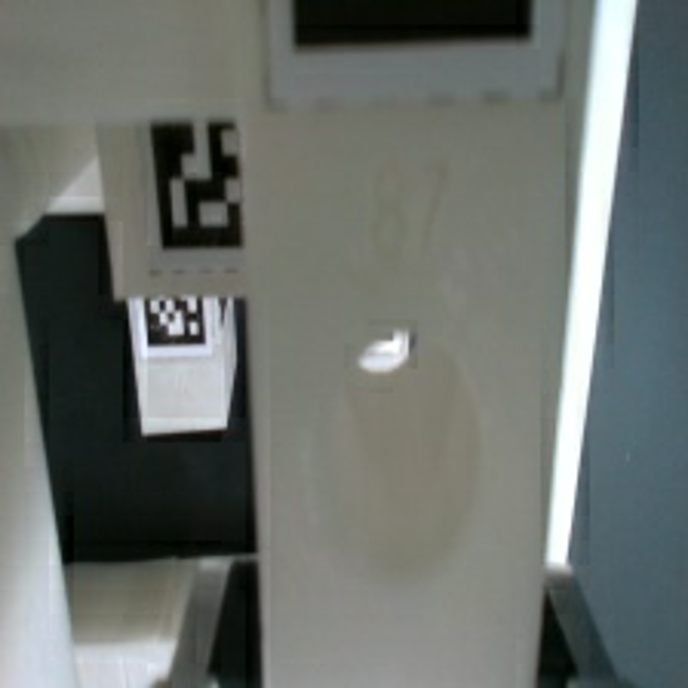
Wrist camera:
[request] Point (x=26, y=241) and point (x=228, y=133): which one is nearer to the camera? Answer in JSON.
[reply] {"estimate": "point (x=228, y=133)"}
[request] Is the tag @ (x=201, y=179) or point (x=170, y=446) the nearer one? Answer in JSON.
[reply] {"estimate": "tag @ (x=201, y=179)"}
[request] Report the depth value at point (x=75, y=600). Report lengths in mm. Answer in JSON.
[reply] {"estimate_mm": 234}
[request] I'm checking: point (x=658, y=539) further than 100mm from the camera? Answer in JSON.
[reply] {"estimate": true}
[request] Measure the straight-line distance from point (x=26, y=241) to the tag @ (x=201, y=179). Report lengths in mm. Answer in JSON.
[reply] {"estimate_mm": 150}
